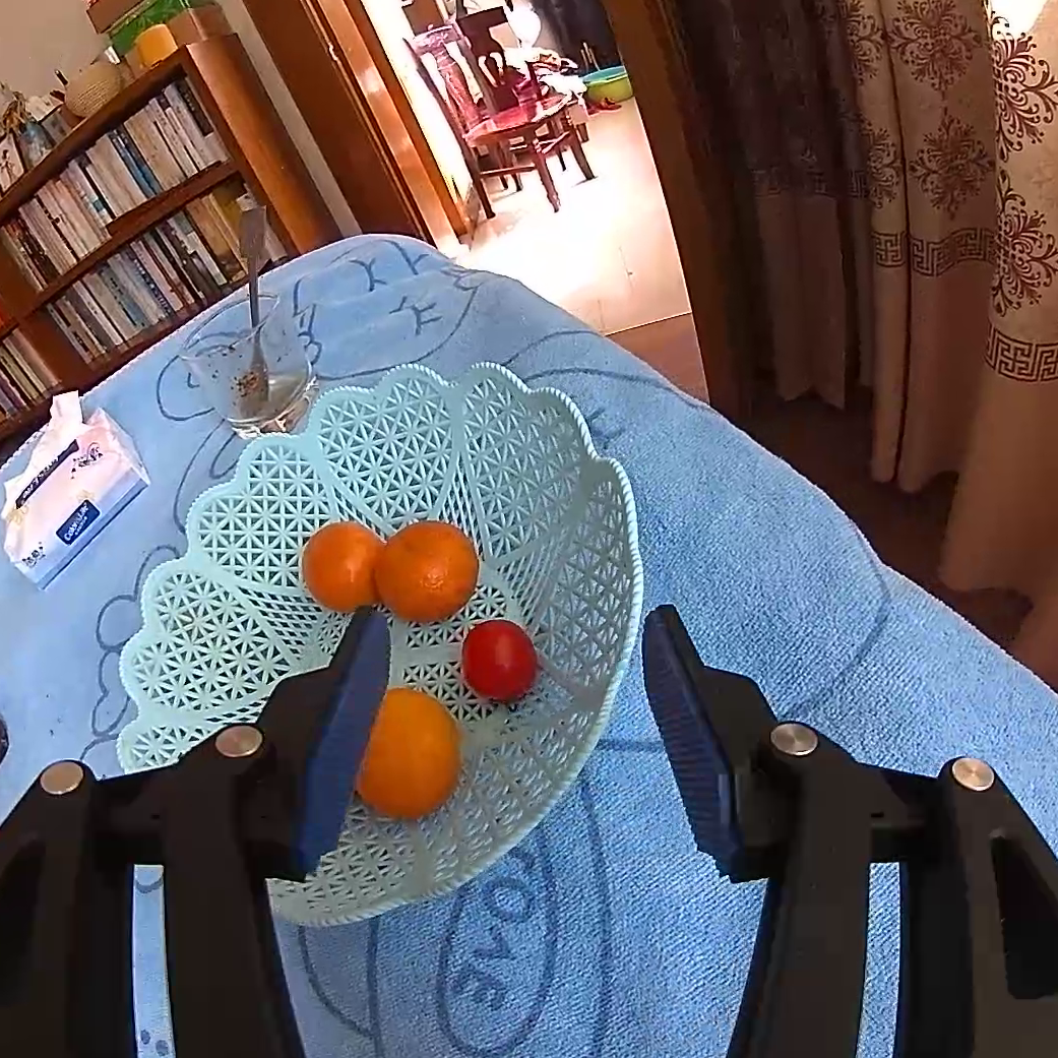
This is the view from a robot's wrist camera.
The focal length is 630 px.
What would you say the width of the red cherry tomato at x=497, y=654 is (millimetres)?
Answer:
24 mm
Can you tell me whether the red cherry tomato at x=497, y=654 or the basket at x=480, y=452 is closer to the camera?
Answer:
the red cherry tomato
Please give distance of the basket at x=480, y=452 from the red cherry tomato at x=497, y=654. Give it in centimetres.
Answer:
8.9 cm
